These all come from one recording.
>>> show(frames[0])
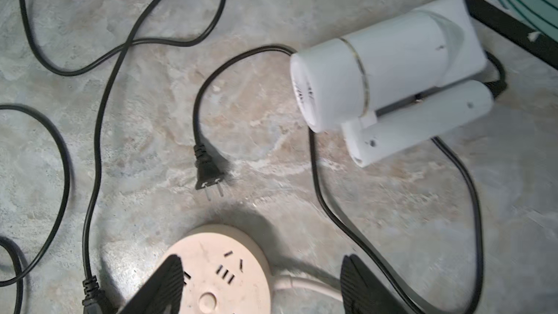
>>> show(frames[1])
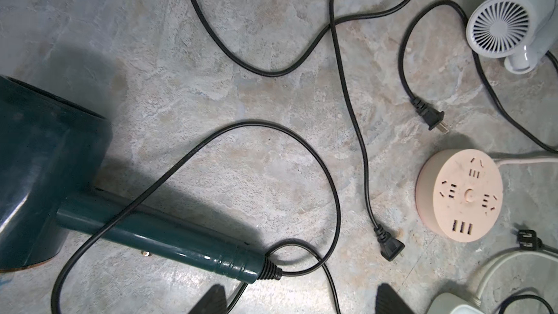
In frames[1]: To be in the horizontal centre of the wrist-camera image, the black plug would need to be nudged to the left.
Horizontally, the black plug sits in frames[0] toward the left.
